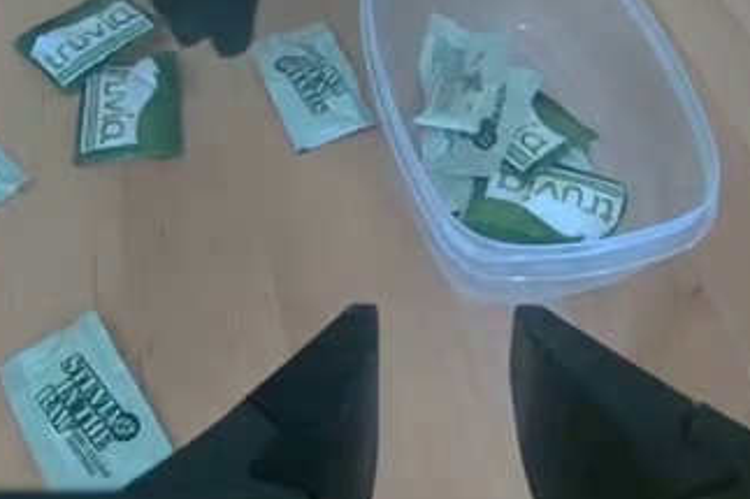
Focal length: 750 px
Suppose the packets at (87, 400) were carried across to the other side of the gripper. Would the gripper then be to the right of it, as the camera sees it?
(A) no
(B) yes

A

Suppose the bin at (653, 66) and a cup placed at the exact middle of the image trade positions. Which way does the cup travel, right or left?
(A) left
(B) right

B

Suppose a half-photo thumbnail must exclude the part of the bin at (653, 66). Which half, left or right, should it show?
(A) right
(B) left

B

